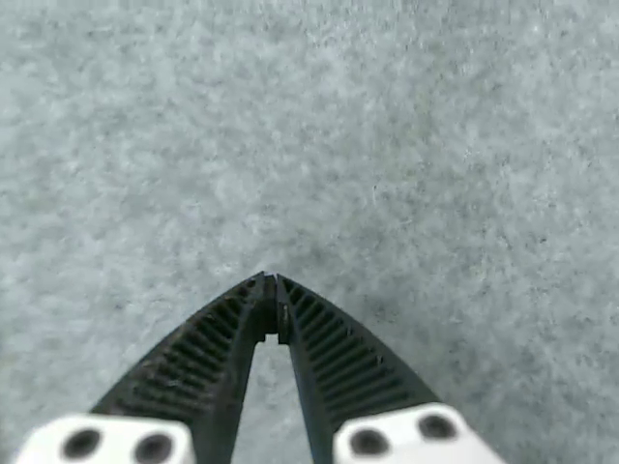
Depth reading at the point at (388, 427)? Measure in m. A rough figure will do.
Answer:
0.08
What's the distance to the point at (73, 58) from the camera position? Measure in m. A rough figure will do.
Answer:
0.17
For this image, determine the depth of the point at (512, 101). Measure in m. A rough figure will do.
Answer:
0.18
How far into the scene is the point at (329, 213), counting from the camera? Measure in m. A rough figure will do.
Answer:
0.17
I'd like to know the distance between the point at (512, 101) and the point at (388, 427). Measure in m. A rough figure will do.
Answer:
0.15
